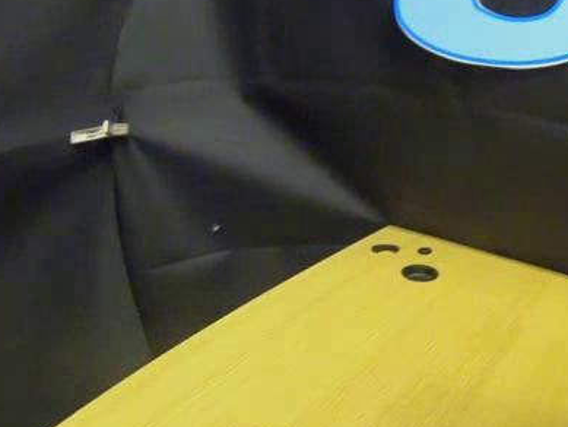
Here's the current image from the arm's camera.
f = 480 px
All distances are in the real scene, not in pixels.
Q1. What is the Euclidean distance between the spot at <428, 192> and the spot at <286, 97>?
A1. Best guess: 29.8 centimeters.

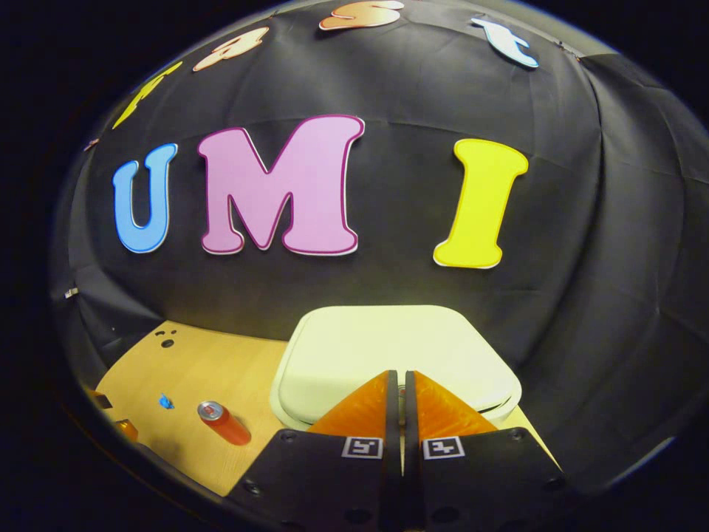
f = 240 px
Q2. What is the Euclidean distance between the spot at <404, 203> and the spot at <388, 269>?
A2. Best guess: 15.4 centimeters.

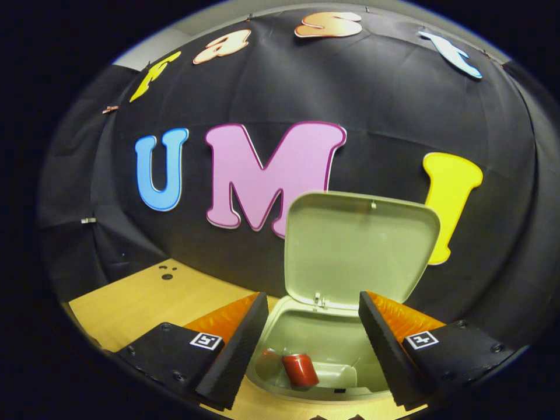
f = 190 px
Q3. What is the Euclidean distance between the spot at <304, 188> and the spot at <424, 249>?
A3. Best guess: 27.8 centimeters.

